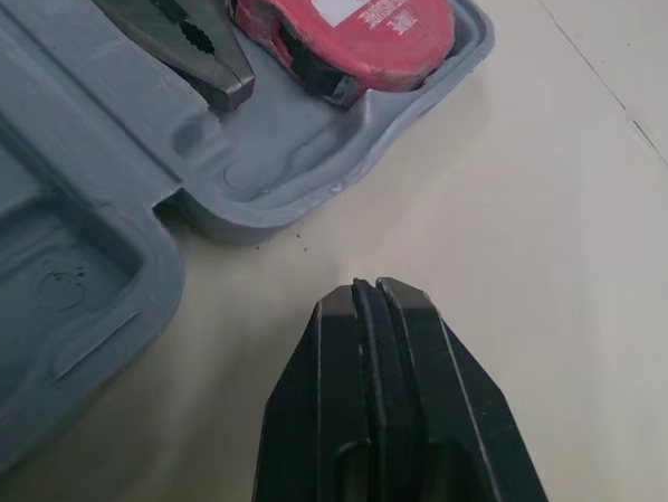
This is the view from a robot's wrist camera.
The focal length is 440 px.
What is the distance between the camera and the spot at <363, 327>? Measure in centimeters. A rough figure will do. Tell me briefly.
From the lens, the spot at <363, 327> is about 7 cm away.
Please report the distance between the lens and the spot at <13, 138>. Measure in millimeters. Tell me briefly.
The range from the camera to the spot at <13, 138> is 96 mm.
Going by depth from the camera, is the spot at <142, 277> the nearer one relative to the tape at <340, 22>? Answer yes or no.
Yes.
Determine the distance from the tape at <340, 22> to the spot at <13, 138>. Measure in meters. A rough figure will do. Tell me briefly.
A string stretched from the tape at <340, 22> to the spot at <13, 138> would measure 0.09 m.
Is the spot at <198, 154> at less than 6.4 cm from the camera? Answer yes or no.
No.
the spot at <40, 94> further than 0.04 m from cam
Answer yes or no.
Yes.
